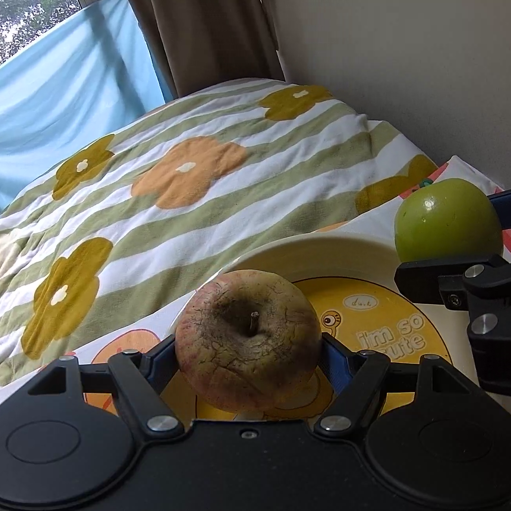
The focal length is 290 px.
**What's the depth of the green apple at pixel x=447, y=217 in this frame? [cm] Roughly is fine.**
10

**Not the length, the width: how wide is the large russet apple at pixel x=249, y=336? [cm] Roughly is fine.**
6

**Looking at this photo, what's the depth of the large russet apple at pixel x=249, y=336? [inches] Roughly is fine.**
5

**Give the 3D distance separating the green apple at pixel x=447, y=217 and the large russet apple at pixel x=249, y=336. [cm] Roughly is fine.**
10

